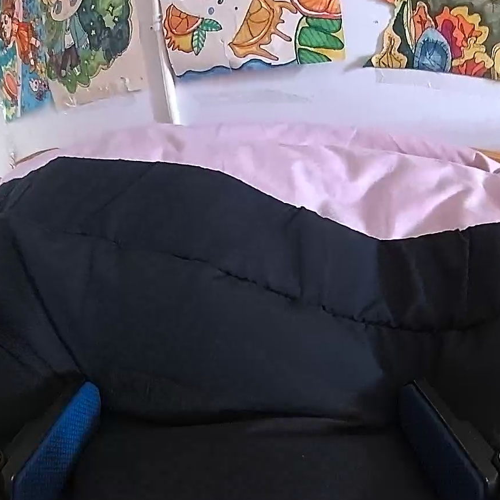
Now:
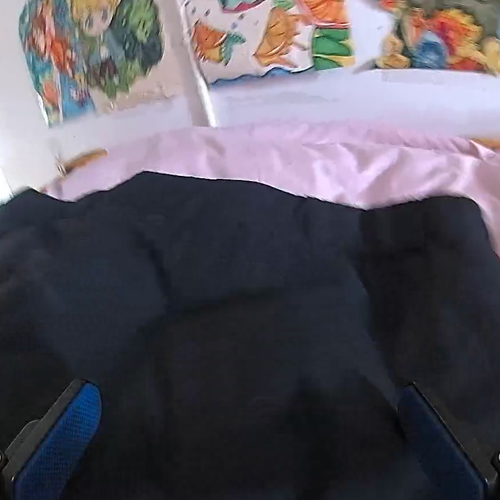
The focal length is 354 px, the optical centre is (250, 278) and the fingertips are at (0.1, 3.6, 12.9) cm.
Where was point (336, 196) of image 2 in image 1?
[321, 204]
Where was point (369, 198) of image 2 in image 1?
[363, 209]
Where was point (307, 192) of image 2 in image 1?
[291, 200]
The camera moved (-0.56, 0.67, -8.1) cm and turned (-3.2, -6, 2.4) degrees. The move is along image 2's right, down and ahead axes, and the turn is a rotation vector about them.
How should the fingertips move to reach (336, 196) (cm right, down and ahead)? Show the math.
Same point in image 1: (321, 204)
Lens distortion: too large to triangulate
Depth ≈ 34.9 cm
Right of the camera ≈ 8.8 cm
Down from the camera ≈ -8.4 cm
Offset = (right, down, depth) - fingertips = (8.8, -8.4, 34.9) - (0.1, 3.6, 12.9) = (8.7, -12.0, 22.0) cm
Between the fingers? no
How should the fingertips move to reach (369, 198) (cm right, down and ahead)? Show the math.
Same point in image 1: (363, 209)
Lens distortion: too large to triangulate
Depth ≈ 33.6 cm
Right of the camera ≈ 11.9 cm
Down from the camera ≈ -8.0 cm
Offset = (right, down, depth) - fingertips = (11.9, -8.0, 33.6) - (0.1, 3.6, 12.9) = (11.8, -11.6, 20.7) cm
Between the fingers? no
